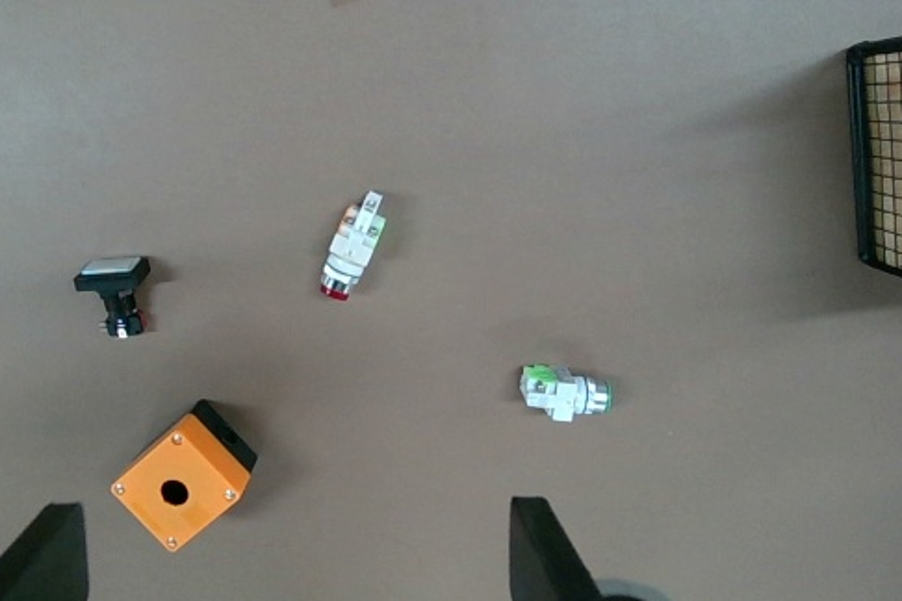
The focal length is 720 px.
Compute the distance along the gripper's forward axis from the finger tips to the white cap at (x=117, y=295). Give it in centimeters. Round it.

Approx. 40 cm.

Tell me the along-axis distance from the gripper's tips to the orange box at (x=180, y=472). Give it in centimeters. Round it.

Approx. 37 cm.

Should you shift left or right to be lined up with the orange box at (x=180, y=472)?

Left.

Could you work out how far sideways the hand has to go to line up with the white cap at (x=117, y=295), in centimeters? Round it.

17 cm to the left.

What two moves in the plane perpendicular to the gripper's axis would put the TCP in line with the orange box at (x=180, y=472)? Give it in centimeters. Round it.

12 cm to the left, 14 cm down.

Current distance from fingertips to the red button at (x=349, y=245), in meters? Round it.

Approx. 0.36 m.

